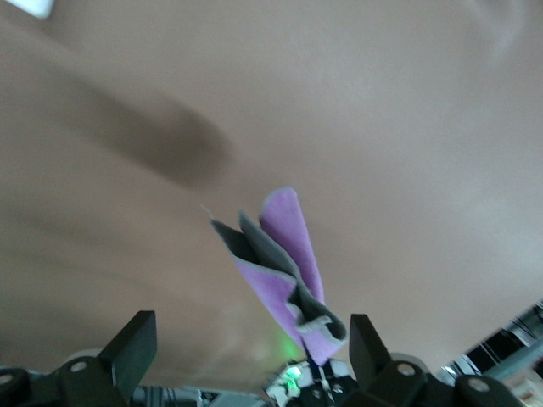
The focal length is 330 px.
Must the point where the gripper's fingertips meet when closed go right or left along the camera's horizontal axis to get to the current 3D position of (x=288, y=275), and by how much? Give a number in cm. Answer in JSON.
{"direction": "right", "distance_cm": 2.3}

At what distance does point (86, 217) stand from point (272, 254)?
35.3 centimetres

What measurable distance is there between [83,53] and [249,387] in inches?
36.43

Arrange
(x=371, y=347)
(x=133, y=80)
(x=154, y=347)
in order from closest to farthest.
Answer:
(x=371, y=347) → (x=154, y=347) → (x=133, y=80)

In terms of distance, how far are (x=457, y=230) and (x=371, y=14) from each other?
56.1 cm

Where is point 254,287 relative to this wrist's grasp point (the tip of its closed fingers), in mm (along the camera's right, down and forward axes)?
(-7, 11, 138)

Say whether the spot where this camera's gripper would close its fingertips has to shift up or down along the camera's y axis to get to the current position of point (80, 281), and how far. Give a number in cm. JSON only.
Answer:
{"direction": "down", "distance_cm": 7.0}

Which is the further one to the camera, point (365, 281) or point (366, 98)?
point (365, 281)

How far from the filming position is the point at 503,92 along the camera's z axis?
590 mm

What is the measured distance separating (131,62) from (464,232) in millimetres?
798

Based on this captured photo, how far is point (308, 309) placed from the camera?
245mm

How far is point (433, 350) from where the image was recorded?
1155 mm

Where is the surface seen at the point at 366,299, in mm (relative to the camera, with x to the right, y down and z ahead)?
(239, 241, 854)

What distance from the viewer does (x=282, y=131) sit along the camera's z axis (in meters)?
0.515

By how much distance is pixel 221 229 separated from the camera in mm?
351

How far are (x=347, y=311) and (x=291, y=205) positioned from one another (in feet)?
1.931

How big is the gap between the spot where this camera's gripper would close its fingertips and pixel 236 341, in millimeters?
698

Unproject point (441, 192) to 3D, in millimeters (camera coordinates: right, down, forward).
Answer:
(356, -32, 696)

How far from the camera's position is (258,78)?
46.0cm

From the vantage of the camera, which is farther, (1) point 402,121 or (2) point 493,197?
(2) point 493,197

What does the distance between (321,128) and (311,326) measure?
38.3 cm

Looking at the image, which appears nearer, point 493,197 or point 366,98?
point 366,98

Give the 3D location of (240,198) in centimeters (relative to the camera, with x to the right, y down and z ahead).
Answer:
(-5.8, -1.4, 56.5)

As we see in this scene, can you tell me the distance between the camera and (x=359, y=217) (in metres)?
0.671

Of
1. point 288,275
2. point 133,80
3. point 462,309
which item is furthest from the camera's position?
point 462,309

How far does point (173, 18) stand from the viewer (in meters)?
0.395

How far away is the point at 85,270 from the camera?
22.36 inches
